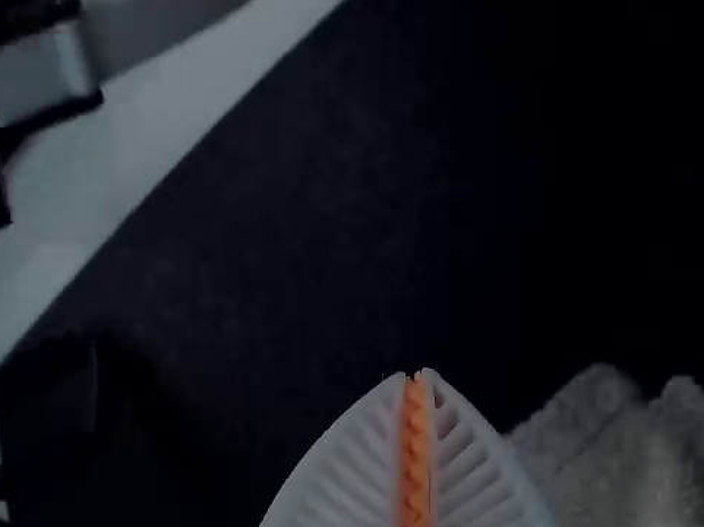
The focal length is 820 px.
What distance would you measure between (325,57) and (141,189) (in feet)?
0.46

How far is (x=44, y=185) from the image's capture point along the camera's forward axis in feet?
1.86

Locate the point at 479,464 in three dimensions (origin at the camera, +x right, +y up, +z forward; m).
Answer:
(0.019, -0.030, 0.117)

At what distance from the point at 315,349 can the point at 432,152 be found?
91 millimetres

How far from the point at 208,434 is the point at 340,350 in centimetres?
7.3

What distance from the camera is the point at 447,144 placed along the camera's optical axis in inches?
12.68

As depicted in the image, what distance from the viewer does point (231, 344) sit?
34.9 centimetres

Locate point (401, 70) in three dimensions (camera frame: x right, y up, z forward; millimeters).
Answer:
(22, 87, 360)

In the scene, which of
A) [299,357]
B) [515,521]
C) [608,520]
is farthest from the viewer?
[299,357]

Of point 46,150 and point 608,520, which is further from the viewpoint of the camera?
point 46,150

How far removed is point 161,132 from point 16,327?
0.16m

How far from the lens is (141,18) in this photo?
0.13 m

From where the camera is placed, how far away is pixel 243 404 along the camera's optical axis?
328mm

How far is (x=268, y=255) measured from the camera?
0.36 meters

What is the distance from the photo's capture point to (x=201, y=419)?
0.34 m

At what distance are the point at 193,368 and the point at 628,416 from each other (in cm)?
21.0

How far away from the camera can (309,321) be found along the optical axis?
326 millimetres

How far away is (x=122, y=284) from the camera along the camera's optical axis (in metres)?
0.43

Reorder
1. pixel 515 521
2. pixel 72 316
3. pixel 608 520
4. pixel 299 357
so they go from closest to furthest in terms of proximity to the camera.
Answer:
pixel 515 521 < pixel 608 520 < pixel 299 357 < pixel 72 316

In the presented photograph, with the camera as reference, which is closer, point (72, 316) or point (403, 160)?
point (403, 160)

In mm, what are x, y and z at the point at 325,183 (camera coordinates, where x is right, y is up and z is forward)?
(-12, 35, 356)

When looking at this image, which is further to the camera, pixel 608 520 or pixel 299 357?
pixel 299 357

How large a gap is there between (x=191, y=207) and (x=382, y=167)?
0.411 feet
